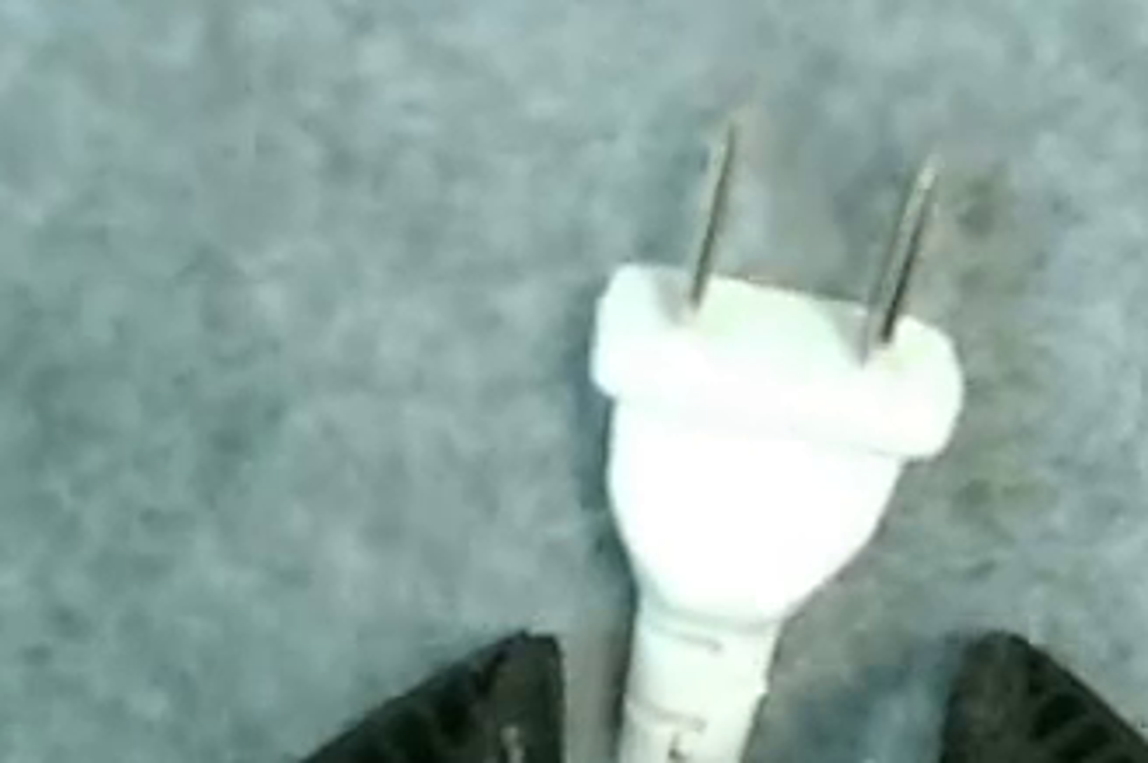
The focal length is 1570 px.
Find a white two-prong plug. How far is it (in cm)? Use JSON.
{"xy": [771, 411], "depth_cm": 10.2}
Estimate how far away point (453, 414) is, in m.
0.12
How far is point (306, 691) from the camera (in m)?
0.12
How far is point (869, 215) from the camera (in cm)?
10.7
